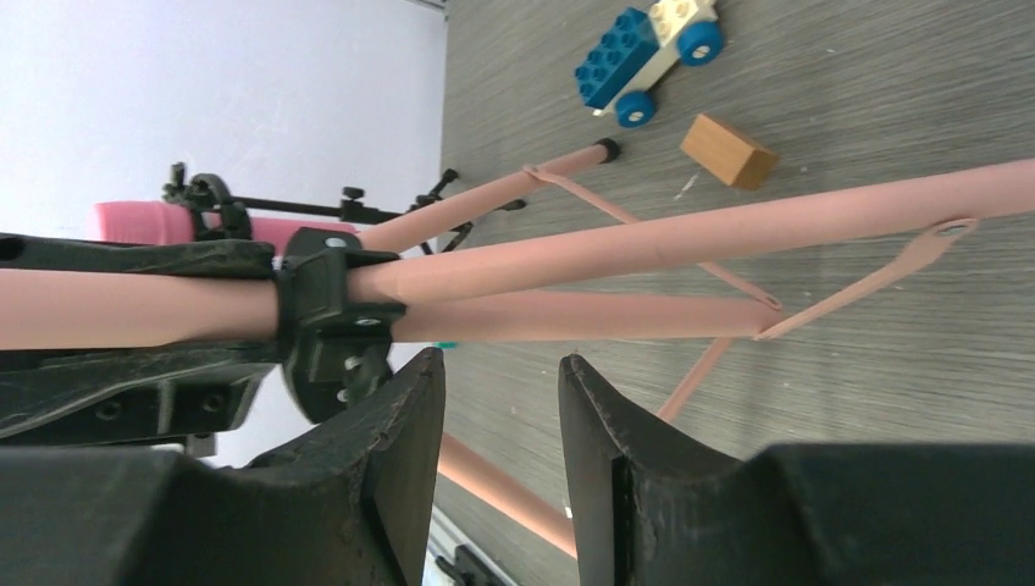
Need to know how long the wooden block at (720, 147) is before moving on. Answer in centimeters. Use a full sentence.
The real-world length of the wooden block at (720, 147) comes to approximately 5.4 cm.
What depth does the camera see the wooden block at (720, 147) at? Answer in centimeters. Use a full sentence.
Looking through the camera, the wooden block at (720, 147) is about 31.3 cm away.
